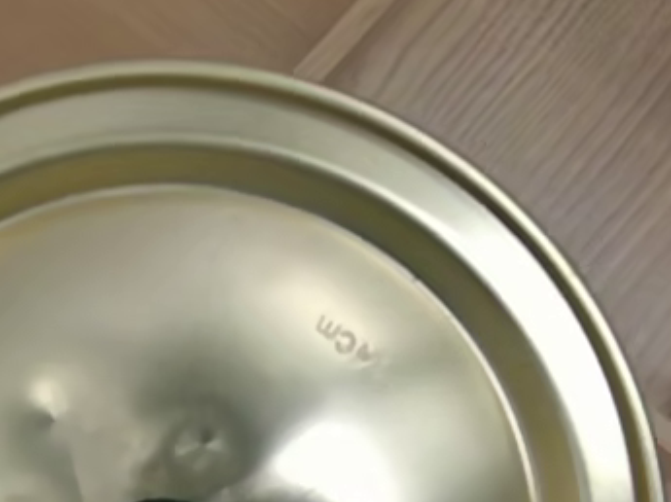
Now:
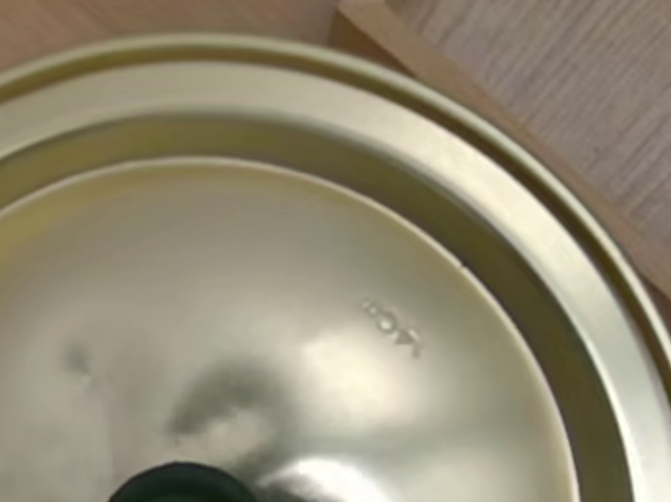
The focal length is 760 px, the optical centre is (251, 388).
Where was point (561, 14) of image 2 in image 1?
[437, 123]
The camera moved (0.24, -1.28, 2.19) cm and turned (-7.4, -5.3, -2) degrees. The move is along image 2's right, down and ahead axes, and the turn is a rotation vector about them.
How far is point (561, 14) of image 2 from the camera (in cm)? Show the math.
Match in image 1: (437, 123)
Lens distortion: small
With the camera's turn undone = (437, 123) rotated by (7.4, 5.3, 2) degrees = (538, 6)
Parallax in x = 538 - 561 = -23 px
Pixels from centre = 538 - 251 = 287 px
Depth = (focal length · move right - pixels from centre · move ahead) / parallax = (760 · 0.24 - 287 · 2.19) / (-23) = (182.4 - 628.53) / (-23) = -446.13 / (-23) = 19.4 cm
